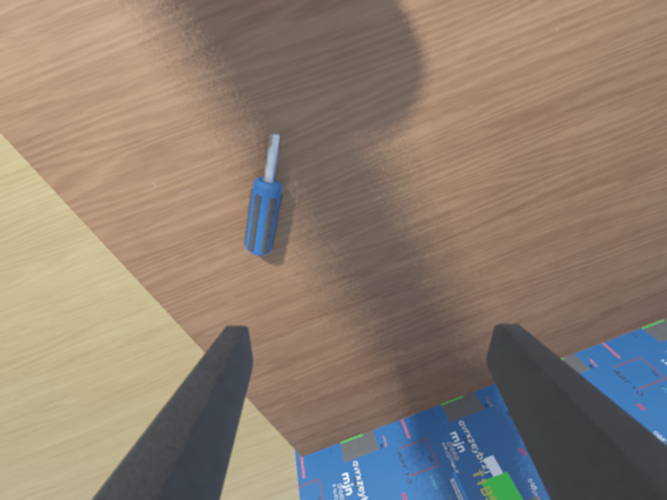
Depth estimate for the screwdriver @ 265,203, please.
0.252 metres

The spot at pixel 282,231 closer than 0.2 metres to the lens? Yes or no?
no

